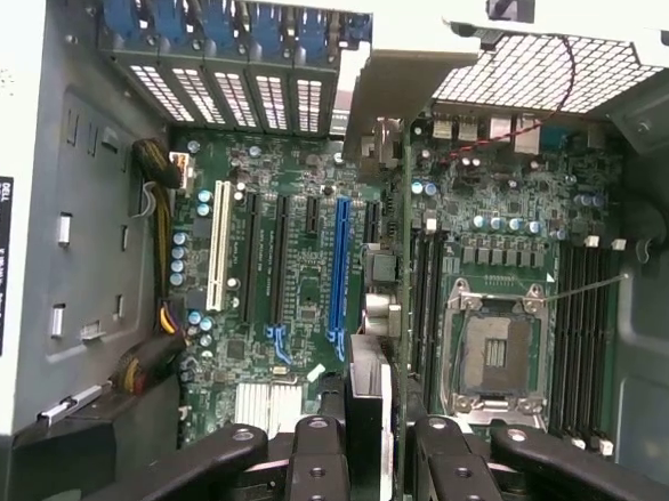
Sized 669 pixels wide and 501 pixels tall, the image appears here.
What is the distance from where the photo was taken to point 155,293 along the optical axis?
0.30 metres

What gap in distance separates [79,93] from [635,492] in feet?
0.74

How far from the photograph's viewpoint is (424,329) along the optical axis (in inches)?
12.23

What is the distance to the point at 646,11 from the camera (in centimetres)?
18.9

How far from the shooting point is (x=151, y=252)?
289 mm

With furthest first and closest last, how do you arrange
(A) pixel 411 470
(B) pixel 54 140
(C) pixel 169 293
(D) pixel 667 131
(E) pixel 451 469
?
(C) pixel 169 293, (D) pixel 667 131, (B) pixel 54 140, (A) pixel 411 470, (E) pixel 451 469

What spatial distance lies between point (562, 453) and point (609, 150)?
30.2cm

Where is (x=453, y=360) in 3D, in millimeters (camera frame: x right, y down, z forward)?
(84, 77, 311)

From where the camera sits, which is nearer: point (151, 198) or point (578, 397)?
point (151, 198)

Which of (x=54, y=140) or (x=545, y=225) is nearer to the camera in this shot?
(x=54, y=140)

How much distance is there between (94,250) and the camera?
0.706 feet

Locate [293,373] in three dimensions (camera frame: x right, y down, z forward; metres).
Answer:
(-0.027, 0.084, 0.304)

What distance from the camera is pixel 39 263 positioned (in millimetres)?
171

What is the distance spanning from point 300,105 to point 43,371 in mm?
179

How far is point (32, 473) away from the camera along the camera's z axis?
6.47 inches

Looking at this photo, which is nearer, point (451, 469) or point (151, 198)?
point (451, 469)

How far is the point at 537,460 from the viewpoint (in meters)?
0.09

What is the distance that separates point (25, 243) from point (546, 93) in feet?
0.89

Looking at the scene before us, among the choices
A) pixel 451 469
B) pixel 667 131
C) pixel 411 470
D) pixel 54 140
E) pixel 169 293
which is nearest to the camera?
pixel 451 469

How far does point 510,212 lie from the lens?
0.32m

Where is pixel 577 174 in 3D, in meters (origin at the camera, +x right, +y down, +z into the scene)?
(0.177, -0.056, 0.324)

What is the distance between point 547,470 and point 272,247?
0.24m

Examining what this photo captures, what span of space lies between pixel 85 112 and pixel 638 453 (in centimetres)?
38.3
